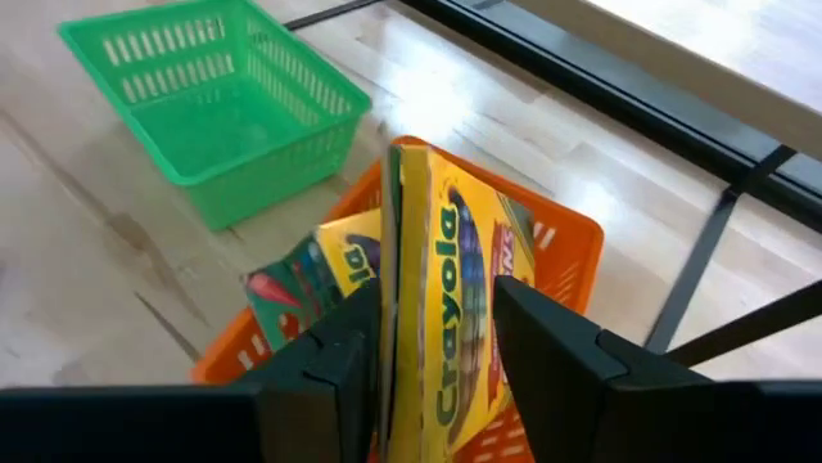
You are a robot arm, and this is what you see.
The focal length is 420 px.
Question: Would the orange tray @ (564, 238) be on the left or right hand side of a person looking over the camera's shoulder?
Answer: right

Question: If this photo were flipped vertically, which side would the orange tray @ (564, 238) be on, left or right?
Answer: right

